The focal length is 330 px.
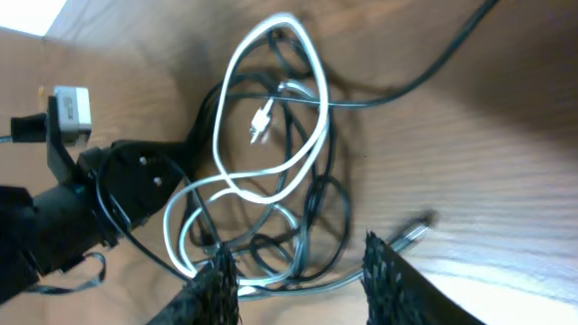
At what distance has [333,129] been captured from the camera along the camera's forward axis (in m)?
0.225

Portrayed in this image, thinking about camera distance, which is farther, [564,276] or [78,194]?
[78,194]

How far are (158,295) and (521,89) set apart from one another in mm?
419

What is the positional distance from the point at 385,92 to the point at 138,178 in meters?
0.198

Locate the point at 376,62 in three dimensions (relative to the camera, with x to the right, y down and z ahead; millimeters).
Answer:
(56, -63, 203)

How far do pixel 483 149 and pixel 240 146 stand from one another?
19.3 cm

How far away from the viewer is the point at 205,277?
0.078 meters

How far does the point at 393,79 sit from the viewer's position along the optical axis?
0.641ft

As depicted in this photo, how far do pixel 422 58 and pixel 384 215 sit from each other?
96mm

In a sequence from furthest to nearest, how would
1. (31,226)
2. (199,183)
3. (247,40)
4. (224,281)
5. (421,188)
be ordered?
(199,183) > (247,40) > (31,226) > (421,188) > (224,281)

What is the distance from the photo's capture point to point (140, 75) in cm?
43.0

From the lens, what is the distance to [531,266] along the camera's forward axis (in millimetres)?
152

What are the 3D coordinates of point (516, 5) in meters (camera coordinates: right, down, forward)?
(0.110, -0.076, 0.153)

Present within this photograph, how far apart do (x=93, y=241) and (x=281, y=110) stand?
0.574 feet

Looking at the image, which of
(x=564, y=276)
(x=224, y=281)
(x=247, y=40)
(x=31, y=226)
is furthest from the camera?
(x=247, y=40)

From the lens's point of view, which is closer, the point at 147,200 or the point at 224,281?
the point at 224,281

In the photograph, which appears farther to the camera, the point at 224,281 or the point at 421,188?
the point at 421,188

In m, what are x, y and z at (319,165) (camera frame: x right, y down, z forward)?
(0.022, 0.002, 0.233)

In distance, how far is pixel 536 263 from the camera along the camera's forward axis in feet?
0.496

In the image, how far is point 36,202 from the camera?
0.742ft

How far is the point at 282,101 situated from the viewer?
0.257m

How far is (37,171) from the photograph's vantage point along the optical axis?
801 mm

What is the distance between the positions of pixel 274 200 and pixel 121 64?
1.202 ft
